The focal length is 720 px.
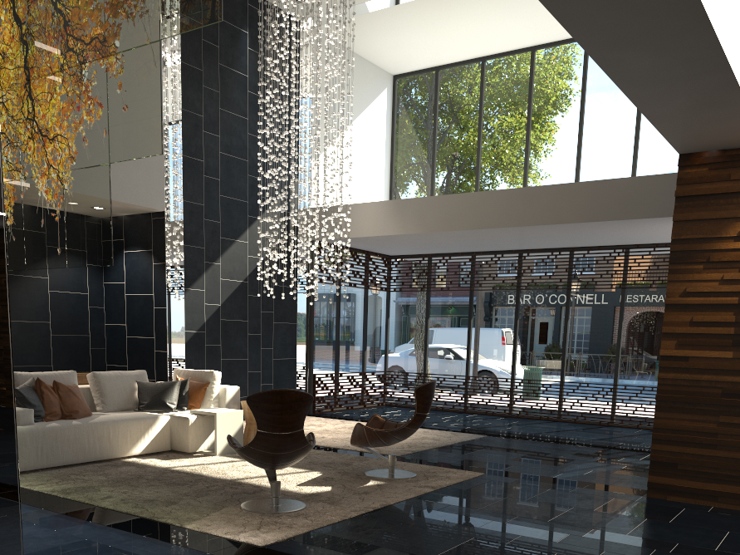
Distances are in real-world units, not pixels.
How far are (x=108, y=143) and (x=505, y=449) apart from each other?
5789 mm

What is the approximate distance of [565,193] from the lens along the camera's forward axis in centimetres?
971

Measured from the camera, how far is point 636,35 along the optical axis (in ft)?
13.0

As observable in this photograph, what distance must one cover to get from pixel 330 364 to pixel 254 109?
4.09 meters

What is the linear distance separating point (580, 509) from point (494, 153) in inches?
332

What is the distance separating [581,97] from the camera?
478 inches

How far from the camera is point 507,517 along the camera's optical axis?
5.06 m

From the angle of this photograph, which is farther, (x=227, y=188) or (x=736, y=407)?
(x=227, y=188)

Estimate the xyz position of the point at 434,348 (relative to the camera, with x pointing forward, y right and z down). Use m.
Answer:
(13.19, 1.18, 1.28)

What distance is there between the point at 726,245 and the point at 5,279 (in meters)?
5.11

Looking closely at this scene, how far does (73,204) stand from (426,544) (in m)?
3.00

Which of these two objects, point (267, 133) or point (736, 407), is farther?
point (267, 133)

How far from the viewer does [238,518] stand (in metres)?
4.76

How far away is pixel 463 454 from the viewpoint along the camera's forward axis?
8.00 m

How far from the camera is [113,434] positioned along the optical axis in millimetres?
6880

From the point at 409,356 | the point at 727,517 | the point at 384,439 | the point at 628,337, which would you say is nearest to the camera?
the point at 727,517

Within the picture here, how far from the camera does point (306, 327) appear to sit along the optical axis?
11.8m

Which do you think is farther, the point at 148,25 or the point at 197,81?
the point at 197,81

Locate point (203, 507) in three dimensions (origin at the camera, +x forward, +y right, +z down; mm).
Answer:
(5077, -1236, 1665)

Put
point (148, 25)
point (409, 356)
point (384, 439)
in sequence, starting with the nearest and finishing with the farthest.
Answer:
1. point (148, 25)
2. point (384, 439)
3. point (409, 356)

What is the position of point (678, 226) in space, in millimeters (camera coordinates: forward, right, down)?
(6077, 2497, -390)

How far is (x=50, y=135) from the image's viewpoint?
472 cm

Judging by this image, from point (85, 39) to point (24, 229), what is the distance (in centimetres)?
123
